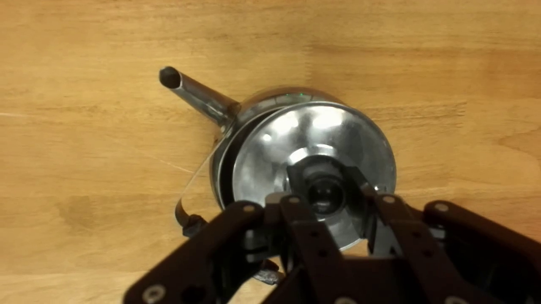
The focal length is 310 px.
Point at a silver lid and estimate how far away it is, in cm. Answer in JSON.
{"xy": [271, 147], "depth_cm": 17.2}
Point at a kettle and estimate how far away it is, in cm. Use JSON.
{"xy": [203, 99], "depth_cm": 18.3}
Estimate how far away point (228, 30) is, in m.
0.23
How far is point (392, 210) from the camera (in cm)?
12.1
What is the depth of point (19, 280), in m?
0.28
